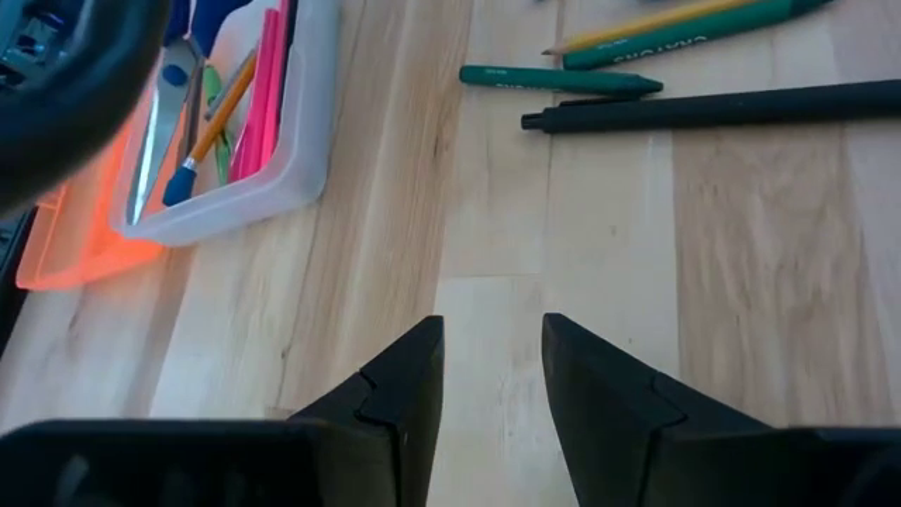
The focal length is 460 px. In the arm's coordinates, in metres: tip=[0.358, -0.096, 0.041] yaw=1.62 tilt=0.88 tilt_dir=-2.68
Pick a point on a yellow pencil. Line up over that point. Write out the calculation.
Yellow pencil: at (570, 47)
Going straight down, the gripper lands at: (553, 374)
Error right in the picture ≈ 0.023 m
Error up in the picture ≈ 0.129 m
Picture right, in the arm's axes = (cos(yaw), sin(yaw)) = (cos(1.62), sin(1.62)) = (-0.049, 0.999)
Picture up, in the arm's axes = (-sin(yaw), cos(yaw)) = (-0.999, -0.049)
Move = error right × picture right + error up × picture up = 0.023 × (-0.049, 0.999) + 0.129 × (-0.999, -0.049) = (-0.130, 0.017) m
New position = tip + move = (0.358, -0.096) + (-0.130, 0.017) = (0.228, -0.079) m
Distance to move = √((-0.130)² + 0.017²) = 0.131 m
Lined up before the move (within 0.02 m)? 0.131 ≥ 0.02, so no
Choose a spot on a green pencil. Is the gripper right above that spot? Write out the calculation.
Green pencil: at (606, 83)
Going straight down, the gripper lands at: (553, 374)
Error right in the picture ≈ 0.034 m
Error up in the picture ≈ 0.102 m
Picture right, in the arm's axes = (cos(yaw), sin(yaw)) = (cos(1.62), sin(1.62)) = (-0.049, 0.999)
Picture up, in the arm's axes = (-sin(yaw), cos(yaw)) = (-0.999, -0.049)
Move = error right × picture right + error up × picture up = 0.034 × (-0.049, 0.999) + 0.102 × (-0.999, -0.049) = (-0.104, 0.029) m
New position = tip + move = (0.358, -0.096) + (-0.104, 0.029) = (0.254, -0.067) m
Distance to move = √((-0.104)² + 0.029²) = 0.108 m
Lined up (within 0.02 m)? 0.108 ≥ 0.02, so no
